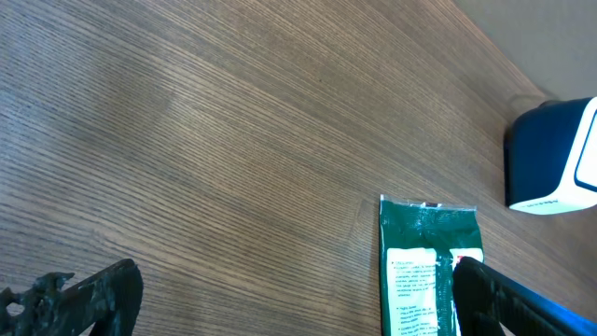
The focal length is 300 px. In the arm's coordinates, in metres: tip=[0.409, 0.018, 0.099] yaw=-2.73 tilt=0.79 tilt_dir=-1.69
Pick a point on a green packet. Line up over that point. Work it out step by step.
Green packet: pixel (430, 233)
Going straight down, the gripper lands at: (216, 251)
Error right in the image ~ 0.194 m
Error up in the image ~ 0.012 m
Image right, in the arm's axes = (cos(yaw), sin(yaw)) = (cos(-2.73), sin(-2.73)) = (-0.916, -0.400)
Image up, in the arm's axes = (-sin(yaw), cos(yaw)) = (0.400, -0.916)
Move = error right * image right + error up * image up = 0.194 * (-0.916, -0.400) + 0.012 * (0.400, -0.916) = (-0.173, -0.089) m
New position = tip + move = (0.409, 0.018) + (-0.173, -0.089) = (0.236, -0.071) m
Length of the move = sqrt((-0.173)**2 + (-0.089)**2) = 0.195 m
Lined up already (within 0.02 m)? 0.195 >= 0.02, so no
